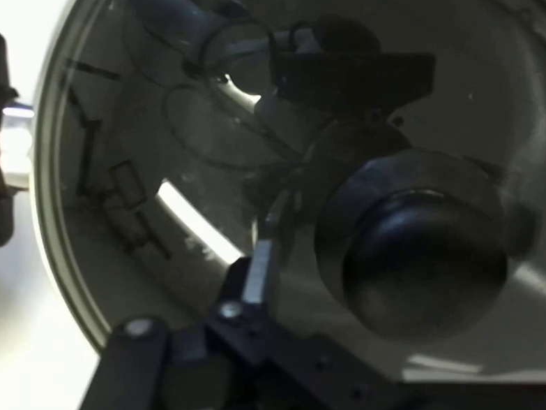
Guess how far point (x=252, y=273) is from the lens. (Unit: centimetres) Leave out the unit.
Answer: 13.7
How far is the dark knob at pixel (x=426, y=267) from where the picture was taken in centimetres? Leave out the unit.
Answer: 13.1
Verify: point (x=412, y=404) has smaller depth from the camera than point (x=378, y=167).
Answer: Yes.
Is the gap between the camera and point (x=23, y=324) smaller than 20 centimetres?
Answer: No.
